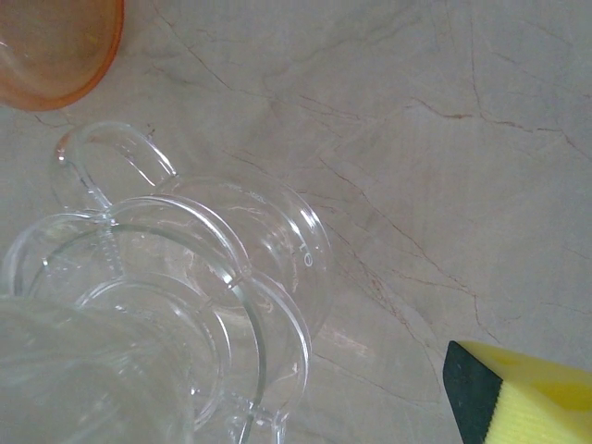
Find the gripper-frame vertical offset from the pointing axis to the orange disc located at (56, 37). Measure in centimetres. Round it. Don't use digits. eight centimetres up
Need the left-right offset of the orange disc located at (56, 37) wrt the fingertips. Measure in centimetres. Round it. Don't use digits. thirteen centimetres to the left
